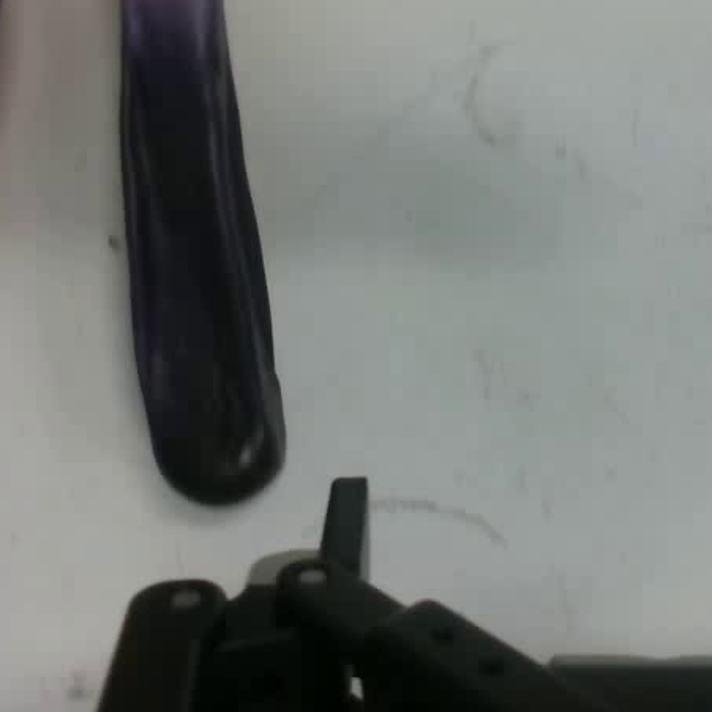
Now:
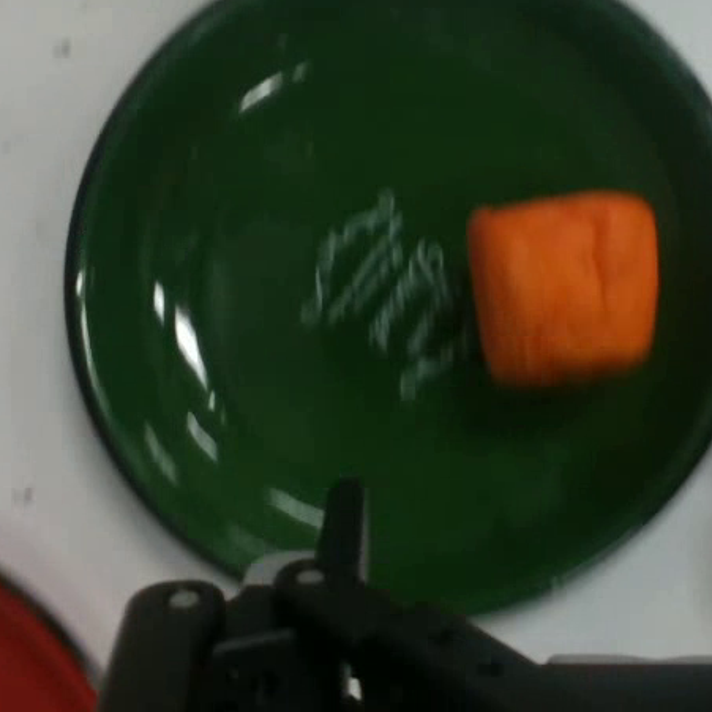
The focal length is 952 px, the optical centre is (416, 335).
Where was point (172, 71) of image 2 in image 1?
out of view
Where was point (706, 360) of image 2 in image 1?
out of view
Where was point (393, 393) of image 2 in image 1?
out of view
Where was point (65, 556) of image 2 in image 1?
out of view
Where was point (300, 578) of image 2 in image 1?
on the gripper
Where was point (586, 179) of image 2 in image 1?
out of view
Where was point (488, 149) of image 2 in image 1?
out of view
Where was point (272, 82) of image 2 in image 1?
out of view
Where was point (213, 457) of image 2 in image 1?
out of view
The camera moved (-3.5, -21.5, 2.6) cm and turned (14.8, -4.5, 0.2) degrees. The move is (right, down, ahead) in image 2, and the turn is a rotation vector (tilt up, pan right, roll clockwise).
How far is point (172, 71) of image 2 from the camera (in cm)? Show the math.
Match in image 1: out of view, so can't triangulate
Depth ≈ 33.2 cm
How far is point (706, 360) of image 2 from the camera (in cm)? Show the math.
Match in image 1: out of view, so can't triangulate
Depth ≈ 30.7 cm
